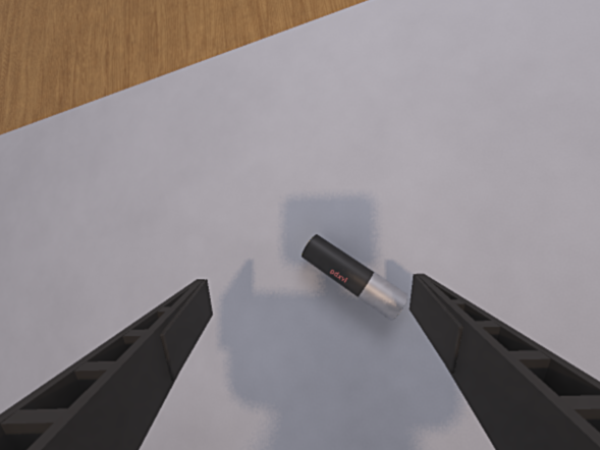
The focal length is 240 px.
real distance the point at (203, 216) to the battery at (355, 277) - 12.8 centimetres.
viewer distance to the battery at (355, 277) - 13.5 centimetres.
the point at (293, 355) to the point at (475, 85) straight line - 21.3 centimetres.
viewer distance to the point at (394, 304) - 12.7 centimetres.
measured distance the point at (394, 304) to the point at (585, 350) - 9.8 centimetres.
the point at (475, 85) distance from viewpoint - 14.7 centimetres.
